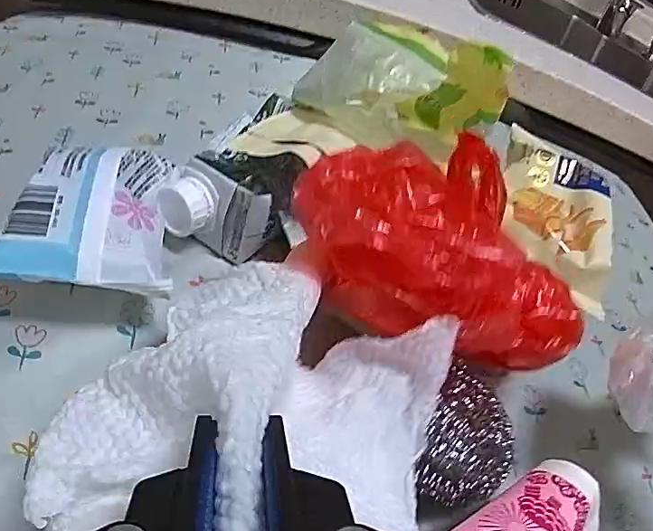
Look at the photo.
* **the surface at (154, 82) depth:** 40 cm
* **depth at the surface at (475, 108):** 39 cm
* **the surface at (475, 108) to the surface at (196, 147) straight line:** 20 cm
